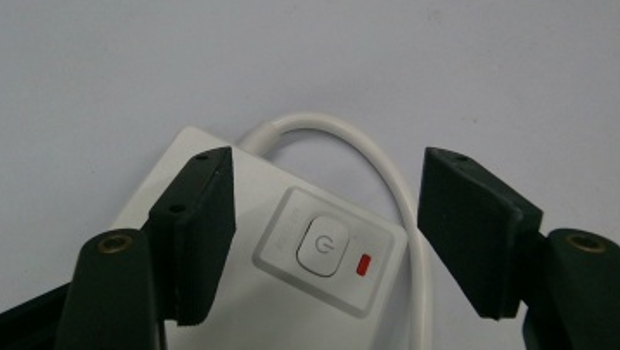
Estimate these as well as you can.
Input: Report the depth value at the grey power button at pixel (322, 246).
Output: 0.115 metres.
Input: If you stretched a string from the white power strip at pixel (283, 311) straight to the red indicator at pixel (362, 265), how long would it be?
Output: 0.027 metres.
Input: Check the photo: how much farther is pixel (449, 137) than the red indicator at pixel (362, 265)?
Output: 0.055 metres.
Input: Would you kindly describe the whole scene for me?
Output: A white device with a power button and a small red indicator rests on a plain, pale surface. A white cable curves out from its far end and bends around its right side. Two dark gripper fingers reach in from the left and right.
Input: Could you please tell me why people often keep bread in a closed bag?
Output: A closed bag slows the loss of moisture, so the bread doesn't dry out as quickly.
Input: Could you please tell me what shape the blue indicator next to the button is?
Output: It's red, not blue, and roughly rectangular.
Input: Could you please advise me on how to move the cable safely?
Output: Gently, without pulling or kinking it.
Input: Find the depth of pixel (617, 165).
Output: 0.178 metres.
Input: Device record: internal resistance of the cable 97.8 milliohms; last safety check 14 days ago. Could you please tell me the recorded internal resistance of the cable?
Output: The recorded internal resistance of the cable is 97.8 milliohms.
